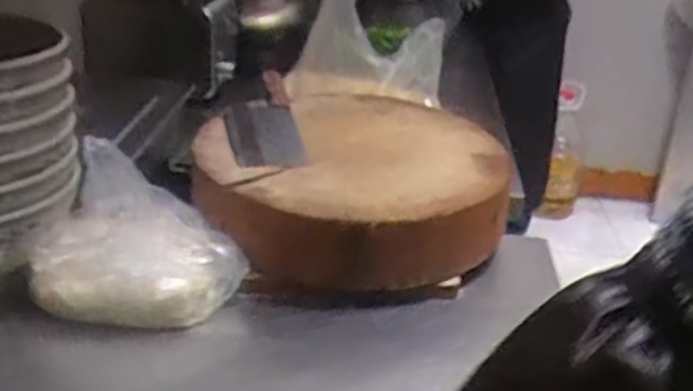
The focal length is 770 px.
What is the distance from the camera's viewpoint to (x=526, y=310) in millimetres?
909

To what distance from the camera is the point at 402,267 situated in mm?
869

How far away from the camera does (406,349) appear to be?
2.642ft

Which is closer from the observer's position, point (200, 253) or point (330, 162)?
point (200, 253)

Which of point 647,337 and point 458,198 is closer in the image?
point 647,337

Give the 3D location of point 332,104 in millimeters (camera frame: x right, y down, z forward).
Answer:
(-20, -135, 1137)

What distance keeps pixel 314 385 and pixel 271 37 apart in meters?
1.028

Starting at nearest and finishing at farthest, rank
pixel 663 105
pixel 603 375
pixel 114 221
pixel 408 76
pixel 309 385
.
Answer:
pixel 603 375 < pixel 309 385 < pixel 114 221 < pixel 408 76 < pixel 663 105

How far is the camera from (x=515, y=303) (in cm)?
90.6

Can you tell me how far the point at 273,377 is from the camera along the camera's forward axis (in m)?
0.751

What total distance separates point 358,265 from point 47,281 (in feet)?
1.081

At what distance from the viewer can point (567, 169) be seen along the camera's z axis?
2.527 m

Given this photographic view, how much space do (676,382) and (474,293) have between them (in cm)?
68.2

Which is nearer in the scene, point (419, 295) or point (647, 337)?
point (647, 337)

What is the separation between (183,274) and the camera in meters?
0.808

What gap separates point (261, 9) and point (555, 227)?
141.3cm

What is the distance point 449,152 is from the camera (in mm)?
995

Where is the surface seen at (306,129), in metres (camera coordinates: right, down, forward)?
(-0.054, -0.089, 1.033)

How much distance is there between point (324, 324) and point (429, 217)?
0.165m

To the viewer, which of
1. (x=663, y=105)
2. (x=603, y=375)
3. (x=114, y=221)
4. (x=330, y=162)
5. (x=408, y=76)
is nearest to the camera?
(x=603, y=375)

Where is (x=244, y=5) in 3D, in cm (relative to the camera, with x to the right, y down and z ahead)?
(-19.4, -36.2, 146.5)

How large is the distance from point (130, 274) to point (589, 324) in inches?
23.80

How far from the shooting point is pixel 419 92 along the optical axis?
130.1 cm
